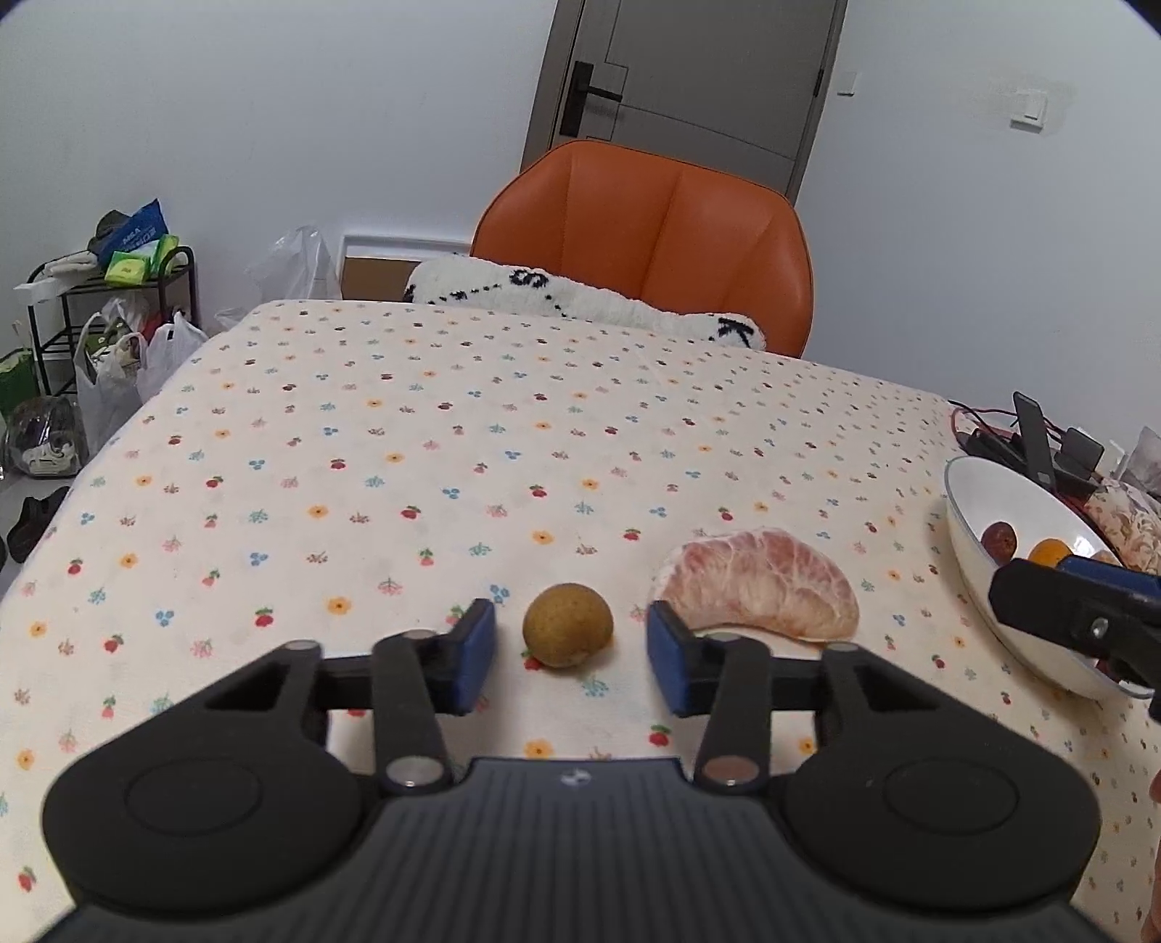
If an object at the centre and the peeled pink pomelo segment were listed from right to left, would the peeled pink pomelo segment be listed after or before the centre object?
Answer:
before
Which half of the photo could be discarded by mistake without losing the peeled pink pomelo segment, right or left?
Answer:
left
